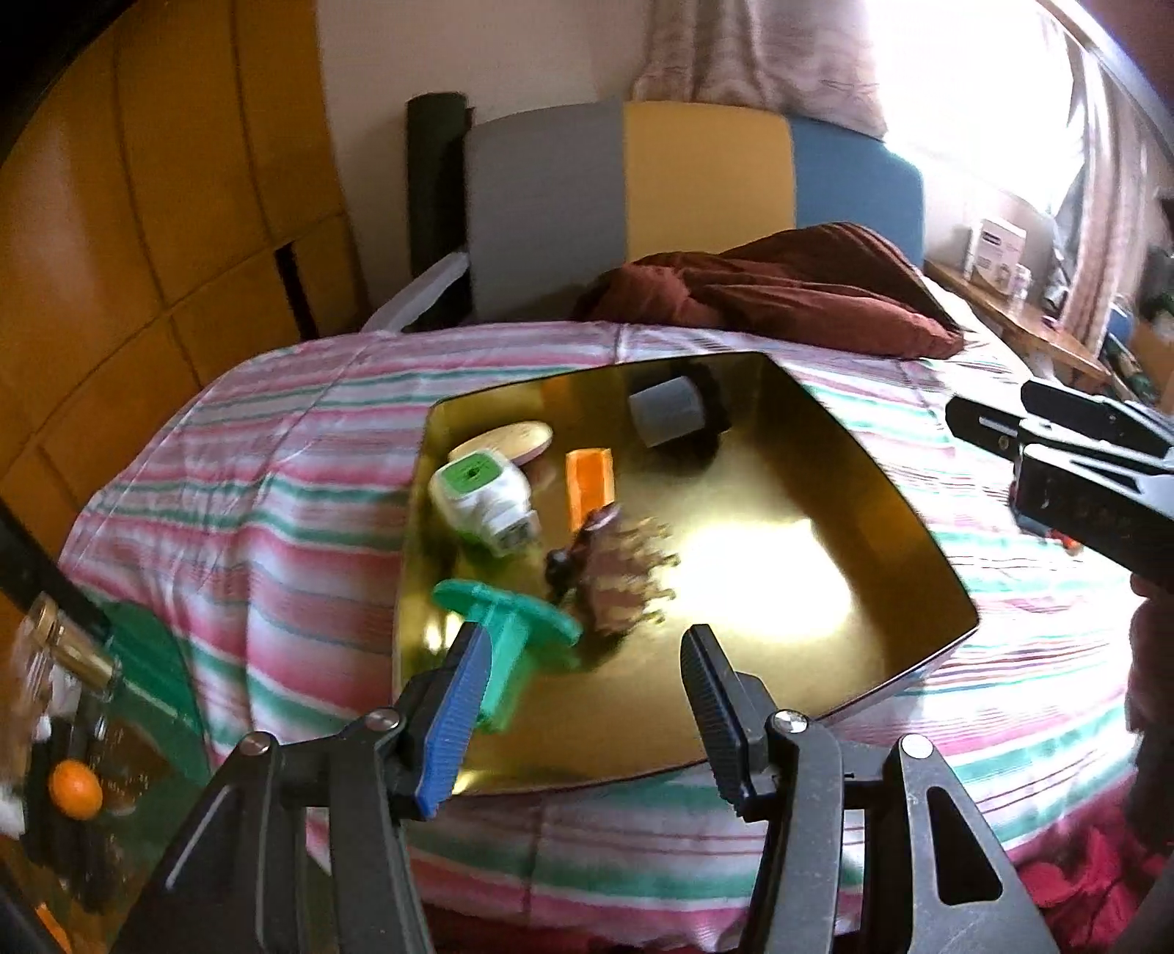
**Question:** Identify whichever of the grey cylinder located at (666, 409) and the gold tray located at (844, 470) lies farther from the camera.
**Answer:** The grey cylinder is more distant.

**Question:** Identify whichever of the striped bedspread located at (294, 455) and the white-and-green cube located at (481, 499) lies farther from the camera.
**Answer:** The striped bedspread is more distant.

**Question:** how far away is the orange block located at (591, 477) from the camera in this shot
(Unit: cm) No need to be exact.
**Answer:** Maybe 28cm.

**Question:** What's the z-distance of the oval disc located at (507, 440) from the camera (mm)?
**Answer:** I'd say 317mm.

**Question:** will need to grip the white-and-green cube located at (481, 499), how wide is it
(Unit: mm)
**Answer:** Around 54mm across.

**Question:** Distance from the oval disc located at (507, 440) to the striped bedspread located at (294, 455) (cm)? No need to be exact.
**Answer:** Best guess: 25cm.

